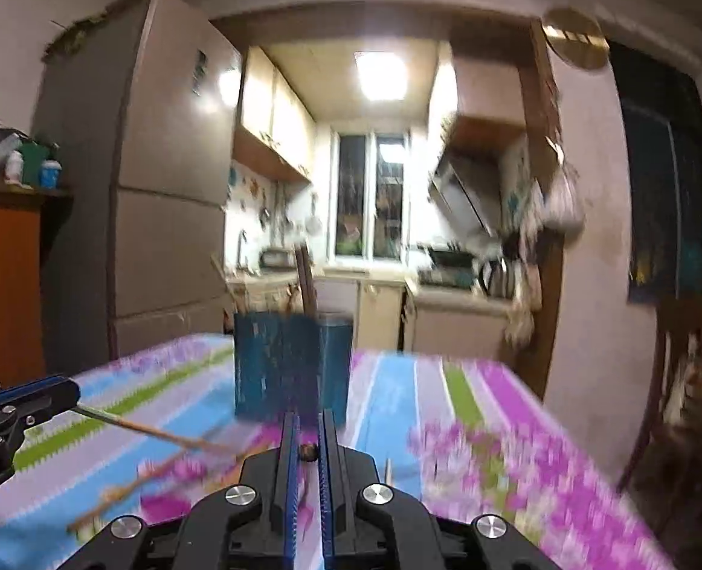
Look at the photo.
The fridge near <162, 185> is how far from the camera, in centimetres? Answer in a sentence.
The distance from the camera to the fridge near <162, 185> is 96.8 centimeters.
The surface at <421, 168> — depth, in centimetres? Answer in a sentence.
From the viewpoint of this photo, the surface at <421, 168> is 353.8 centimeters away.
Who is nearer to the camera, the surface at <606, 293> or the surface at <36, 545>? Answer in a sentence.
Of the surface at <36, 545> and the surface at <606, 293>, the one nearer the lens is the surface at <36, 545>.
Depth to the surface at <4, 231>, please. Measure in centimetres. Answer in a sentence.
In this image, the depth of the surface at <4, 231> is roughly 64.0 centimeters.
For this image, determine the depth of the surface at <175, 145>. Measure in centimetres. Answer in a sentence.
The surface at <175, 145> lies at roughly 99.8 centimeters from the camera.
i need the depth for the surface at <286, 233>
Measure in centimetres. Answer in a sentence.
The photo places the surface at <286, 233> at a depth of 362.1 centimeters.
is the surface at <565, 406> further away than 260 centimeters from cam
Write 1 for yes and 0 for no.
0
